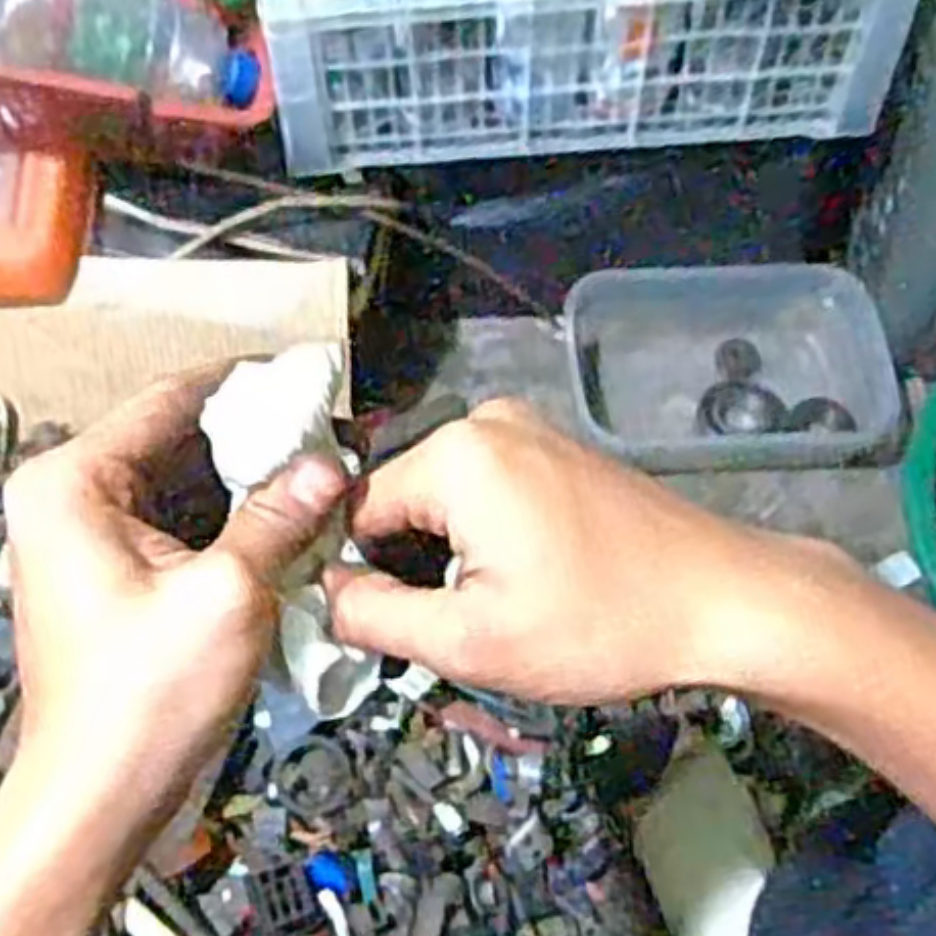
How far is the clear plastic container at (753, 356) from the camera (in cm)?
97.7
